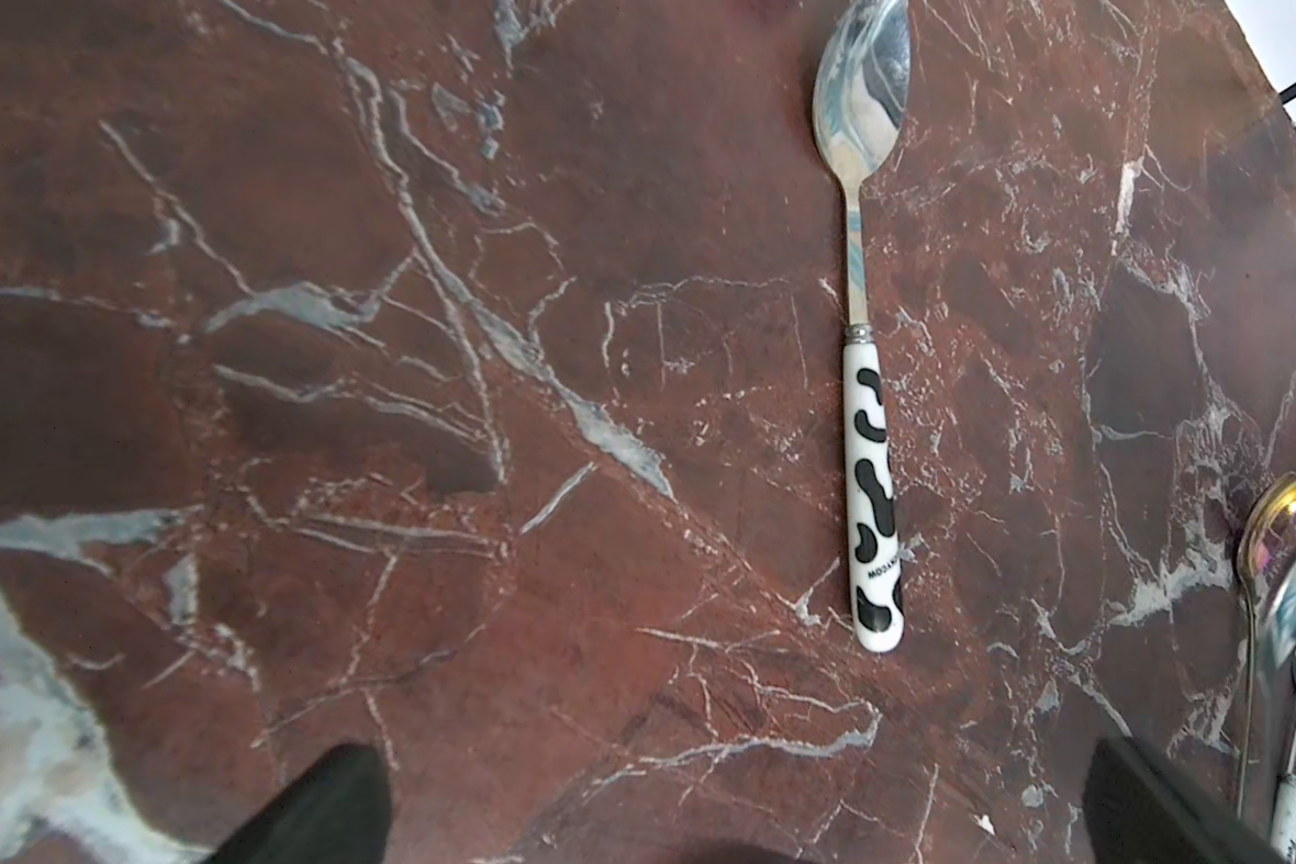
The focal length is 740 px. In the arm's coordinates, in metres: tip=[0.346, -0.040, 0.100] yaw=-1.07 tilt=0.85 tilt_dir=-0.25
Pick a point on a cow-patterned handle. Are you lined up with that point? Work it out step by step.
Cow-patterned handle: pixel (873, 516)
Going straight down, the gripper lands at: (503, 636)
Error right in the picture ≈ 0.100 m
Error up in the picture ≈ 0.018 m
Picture right, in the arm's axes = (cos(yaw), sin(yaw)) = (cos(-1.07), sin(-1.07)) = (0.480, -0.877)
Picture up, in the arm's axes = (-sin(yaw), cos(yaw)) = (0.877, 0.480)
Move = error right × picture right + error up × picture up = 0.100 × (0.480, -0.877) + 0.018 × (0.877, 0.480) = (0.064, -0.079) m
New position = tip + move = (0.346, -0.040) + (0.064, -0.079) = (0.410, -0.119) m
Distance to move = √(0.064² + (-0.079)²) = 0.102 m
Lined up (within 0.02 m)? 0.102 ≥ 0.02, so no
